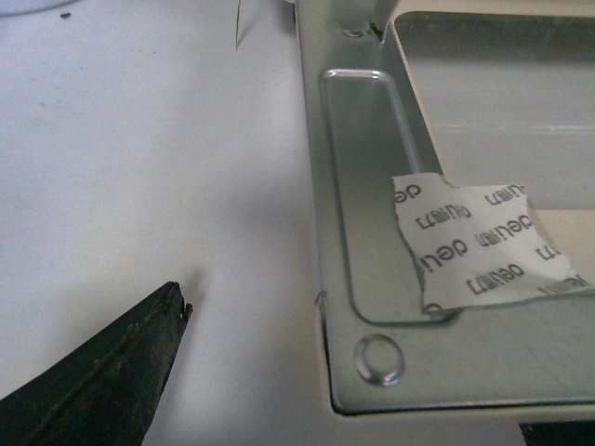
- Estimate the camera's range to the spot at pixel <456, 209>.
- 0.077 m
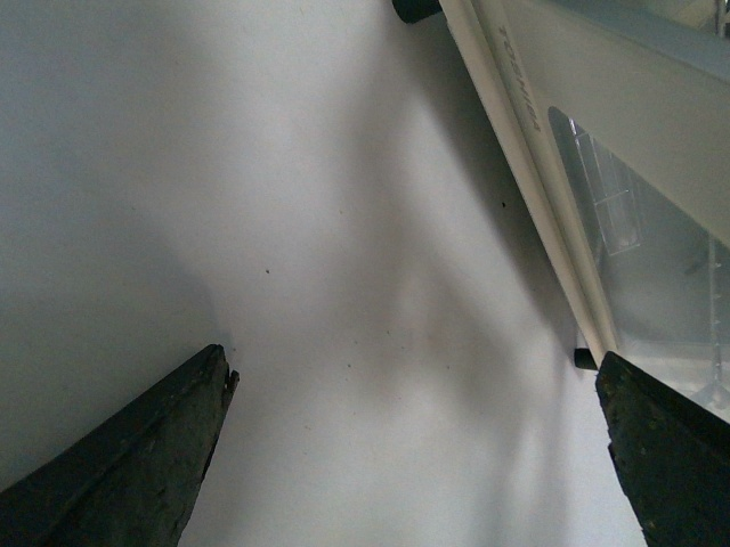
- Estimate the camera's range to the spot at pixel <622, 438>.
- 0.088 m
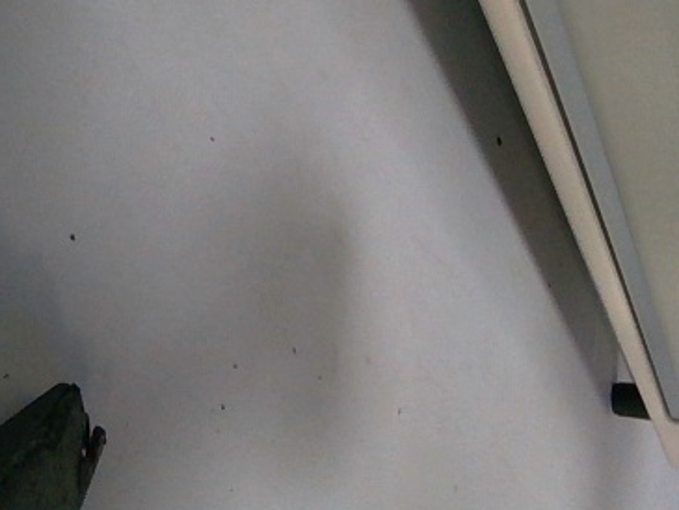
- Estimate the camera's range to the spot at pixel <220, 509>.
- 0.126 m
